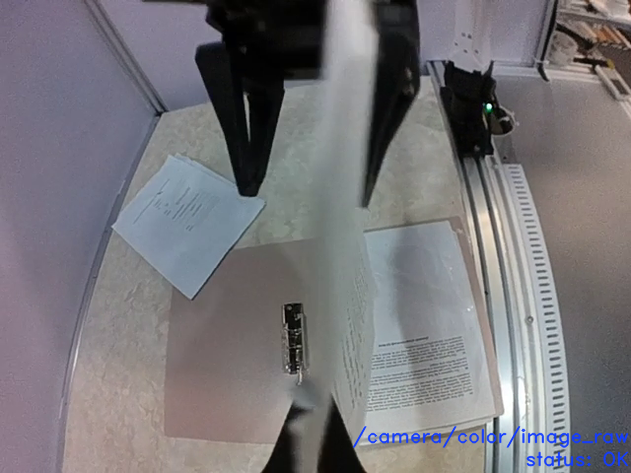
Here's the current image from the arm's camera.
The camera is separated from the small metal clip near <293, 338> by 46.1 cm.
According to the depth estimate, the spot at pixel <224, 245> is 56.2 cm from the camera.
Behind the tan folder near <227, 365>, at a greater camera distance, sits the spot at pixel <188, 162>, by 23.2 cm.
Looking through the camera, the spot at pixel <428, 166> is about 56.1 cm away.
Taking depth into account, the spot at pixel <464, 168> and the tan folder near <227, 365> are 50.6 cm apart.
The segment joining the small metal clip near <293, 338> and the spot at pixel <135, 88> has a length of 77.1 cm.
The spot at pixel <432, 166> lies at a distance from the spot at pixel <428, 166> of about 0.7 cm.
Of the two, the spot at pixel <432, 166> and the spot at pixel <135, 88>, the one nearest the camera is the spot at pixel <432, 166>.
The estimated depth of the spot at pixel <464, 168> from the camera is 54.3 cm.
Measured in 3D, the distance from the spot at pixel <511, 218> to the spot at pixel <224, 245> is 48.1 cm.
